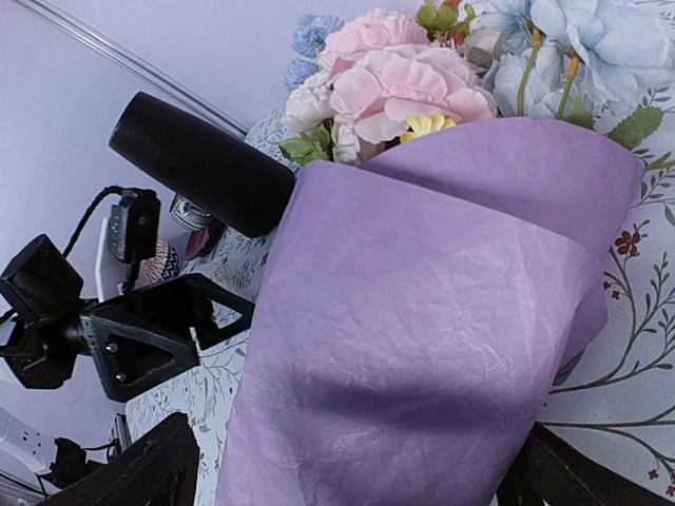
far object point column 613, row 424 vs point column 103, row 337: Point column 103, row 337.
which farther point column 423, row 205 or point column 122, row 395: Point column 122, row 395.
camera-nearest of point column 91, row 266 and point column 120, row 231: Point column 120, row 231.
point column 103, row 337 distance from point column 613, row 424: 278 mm.
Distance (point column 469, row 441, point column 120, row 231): 249 mm.
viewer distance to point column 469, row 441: 74 mm.
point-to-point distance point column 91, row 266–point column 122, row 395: 585 mm.
